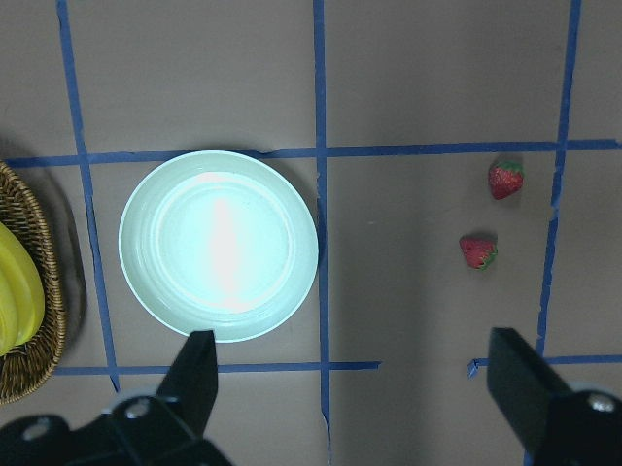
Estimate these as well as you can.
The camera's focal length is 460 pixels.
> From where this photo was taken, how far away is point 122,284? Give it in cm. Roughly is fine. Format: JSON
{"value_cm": 48}
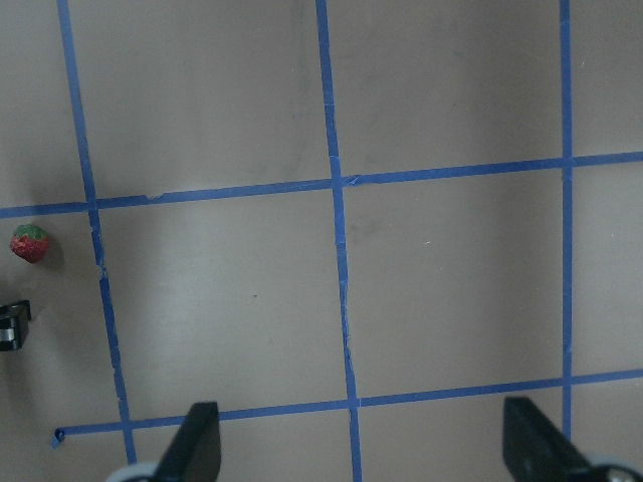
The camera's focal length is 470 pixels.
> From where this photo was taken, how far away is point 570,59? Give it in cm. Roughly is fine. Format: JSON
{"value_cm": 45}
